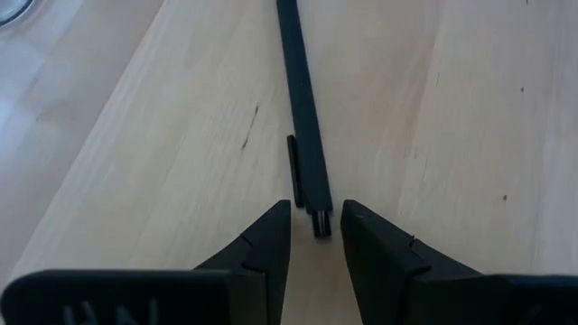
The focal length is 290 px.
Can you tell if the spot at pixel column 458, row 246 is more than 150 mm away from the camera? Return JSON.
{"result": false}
The spot at pixel column 143, row 229 closer than the spot at pixel column 129, row 18? Return JSON.
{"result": true}
Quick one: depth of the spot at pixel column 418, row 261? Give it in mm. Return JSON.
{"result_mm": 62}
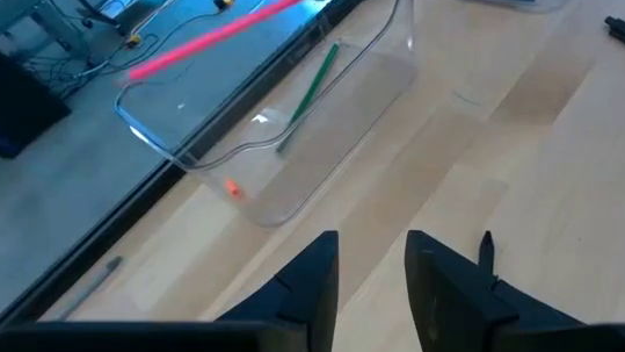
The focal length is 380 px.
Can you tell if the spot at pixel column 550, row 317 is more than 120 mm away from the camera? Return JSON.
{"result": false}
The spot at pixel column 502, row 254 closer than the spot at pixel column 230, row 8? Return JSON.
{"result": true}
Quick one: depth of the spot at pixel column 266, row 198? Give it in mm. Return JSON.
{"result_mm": 360}
